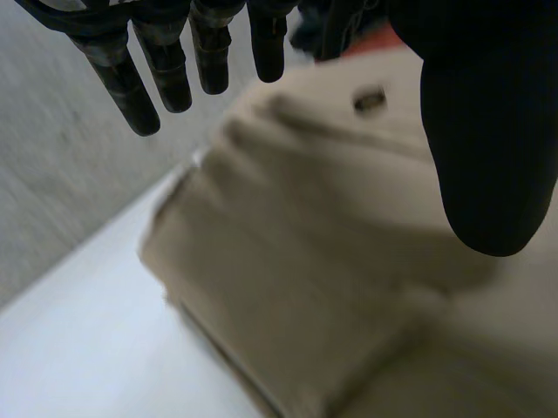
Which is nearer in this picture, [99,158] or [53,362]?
[53,362]

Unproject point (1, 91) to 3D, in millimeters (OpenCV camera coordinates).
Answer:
(-401, -173, 489)

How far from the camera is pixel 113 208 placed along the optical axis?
1.957 ft

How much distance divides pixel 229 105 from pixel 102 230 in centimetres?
35.9

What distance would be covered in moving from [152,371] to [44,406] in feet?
0.307

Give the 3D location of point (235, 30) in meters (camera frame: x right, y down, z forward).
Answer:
(-0.095, -0.392, 0.732)

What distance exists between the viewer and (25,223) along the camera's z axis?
0.516m

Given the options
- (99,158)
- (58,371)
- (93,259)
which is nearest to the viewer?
(58,371)

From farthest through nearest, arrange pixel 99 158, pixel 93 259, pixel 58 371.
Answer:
pixel 99 158, pixel 93 259, pixel 58 371

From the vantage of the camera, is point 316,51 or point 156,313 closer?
point 156,313

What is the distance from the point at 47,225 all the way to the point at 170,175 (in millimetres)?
214

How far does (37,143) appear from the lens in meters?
0.519

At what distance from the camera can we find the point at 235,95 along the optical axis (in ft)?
2.430

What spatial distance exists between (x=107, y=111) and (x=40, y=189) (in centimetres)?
16.5

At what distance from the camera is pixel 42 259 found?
1.745 ft

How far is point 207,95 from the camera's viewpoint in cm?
69.5

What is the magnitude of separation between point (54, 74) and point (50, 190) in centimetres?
18.1

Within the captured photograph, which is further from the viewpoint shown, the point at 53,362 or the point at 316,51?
the point at 316,51

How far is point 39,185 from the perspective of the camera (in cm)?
52.4

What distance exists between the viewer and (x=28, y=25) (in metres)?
0.504

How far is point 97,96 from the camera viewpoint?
0.568 meters

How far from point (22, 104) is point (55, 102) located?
1.70 inches

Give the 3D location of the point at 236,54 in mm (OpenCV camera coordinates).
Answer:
(-93, -341, 735)
